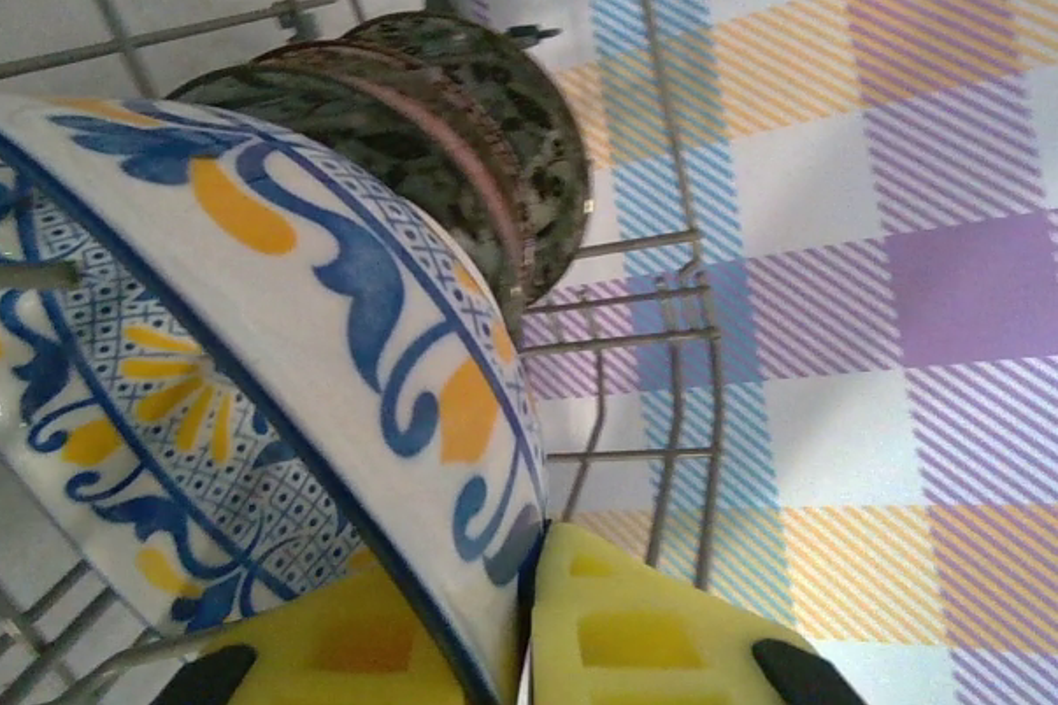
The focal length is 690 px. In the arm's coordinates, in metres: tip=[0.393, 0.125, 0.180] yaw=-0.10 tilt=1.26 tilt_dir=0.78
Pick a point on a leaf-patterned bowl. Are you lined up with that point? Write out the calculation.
Leaf-patterned bowl: pixel (323, 299)
Going straight down, the gripper lands at: (80, 575)
Gap right in the image ≈ -0.043 m, after correcting for the viewing angle (in raw pixels, the point is right of the landing spot)
Gap up in the image ≈ 0.024 m
Image right, in the arm's axes = (cos(yaw), sin(yaw)) = (cos(-0.10), sin(-0.10)) = (0.995, -0.100)
Image up, in the arm's axes = (-sin(yaw), cos(yaw)) = (0.100, 0.995)
Move = gap right × image right + gap up × image up = -0.043 × (0.995, -0.100) + 0.024 × (0.100, 0.995) = (-0.040, 0.028) m
Goal = tip + move = (0.393, 0.125) + (-0.040, 0.028) = (0.353, 0.153) m
Distance to move = √((-0.040)² + 0.028²) = 0.049 m
Lined up (within 0.02 m)? 0.049 ≥ 0.02, so no
